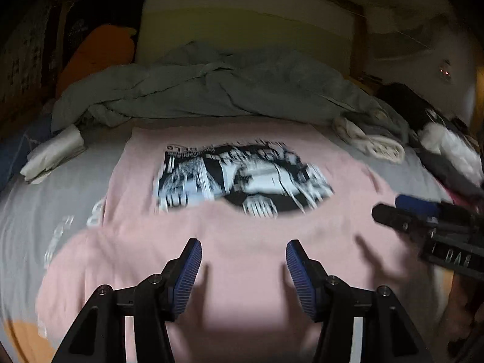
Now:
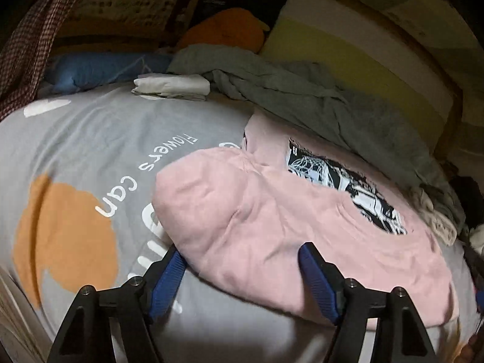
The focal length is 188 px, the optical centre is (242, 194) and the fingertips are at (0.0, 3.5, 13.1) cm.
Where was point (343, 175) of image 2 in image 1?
[232, 160]
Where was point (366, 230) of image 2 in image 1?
[261, 229]
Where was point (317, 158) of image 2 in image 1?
[195, 160]
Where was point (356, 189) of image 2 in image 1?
[248, 174]
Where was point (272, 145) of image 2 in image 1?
[140, 177]
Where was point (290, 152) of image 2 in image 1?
[162, 171]
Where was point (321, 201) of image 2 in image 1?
[188, 229]
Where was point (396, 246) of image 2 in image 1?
[316, 221]
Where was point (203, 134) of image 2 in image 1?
[79, 205]
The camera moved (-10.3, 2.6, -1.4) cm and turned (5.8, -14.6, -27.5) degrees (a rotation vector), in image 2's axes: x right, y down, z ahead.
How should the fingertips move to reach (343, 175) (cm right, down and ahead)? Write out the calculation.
Same point in image 1: (232, 160)
Lens distortion: too large to triangulate
Depth by eye ~ 30.7 cm
Right of the camera ~ 18.4 cm
Down from the camera ~ -3.5 cm
Offset = (right, down, depth) - fingertips = (18.4, -3.5, 30.7) - (0.0, 3.5, 13.1) = (18.4, -7.0, 17.6) cm
Between the fingers? no
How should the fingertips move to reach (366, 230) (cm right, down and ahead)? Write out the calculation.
Same point in image 1: (261, 229)
Lens distortion: too large to triangulate
Depth by eye ~ 18.6 cm
Right of the camera ~ 14.8 cm
Down from the camera ~ 4.3 cm
Offset = (right, down, depth) - fingertips = (14.8, 4.3, 18.6) - (0.0, 3.5, 13.1) = (14.8, 0.8, 5.5) cm
Between the fingers? no
